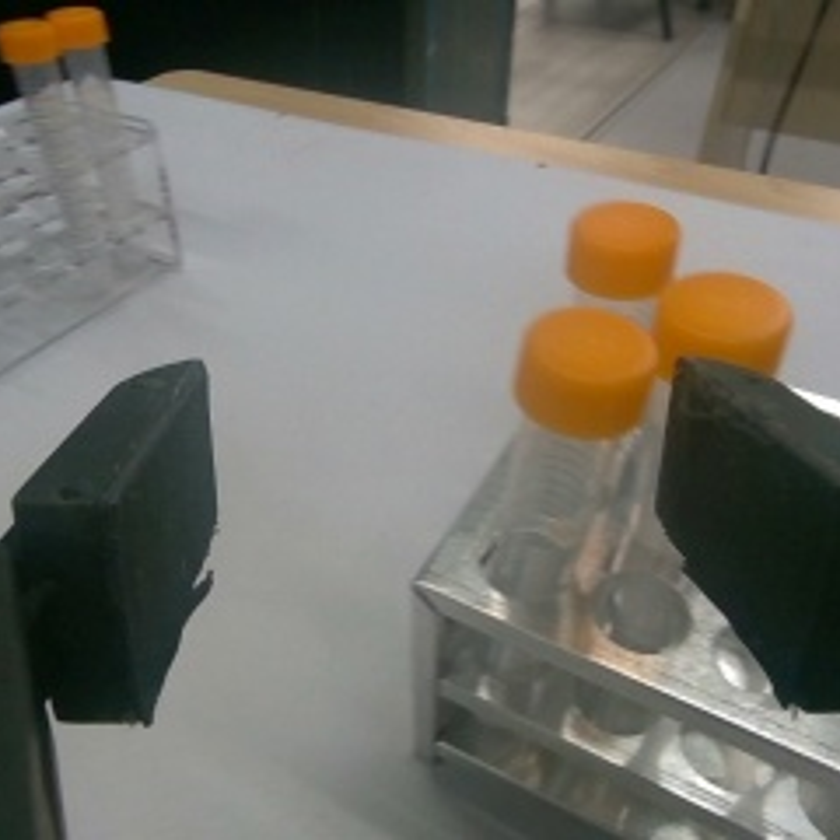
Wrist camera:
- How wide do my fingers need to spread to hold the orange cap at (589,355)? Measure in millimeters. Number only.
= 19
